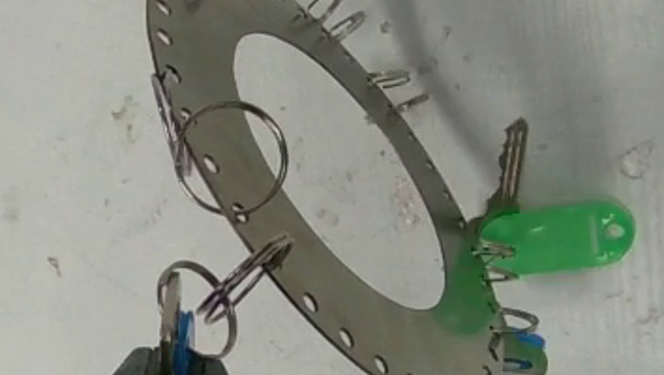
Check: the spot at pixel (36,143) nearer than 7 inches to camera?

No.

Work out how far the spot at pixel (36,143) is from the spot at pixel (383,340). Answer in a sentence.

The distance of the spot at pixel (36,143) from the spot at pixel (383,340) is about 10.7 inches.

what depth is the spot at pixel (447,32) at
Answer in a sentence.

From where the picture was taken, the spot at pixel (447,32) is about 11.6 inches away.

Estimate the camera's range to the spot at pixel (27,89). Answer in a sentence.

As far as I can tell, the spot at pixel (27,89) is 15.2 inches from the camera.

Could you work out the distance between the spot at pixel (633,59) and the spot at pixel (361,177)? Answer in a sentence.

In the real scene, the spot at pixel (633,59) and the spot at pixel (361,177) are separated by 4.0 inches, point to point.

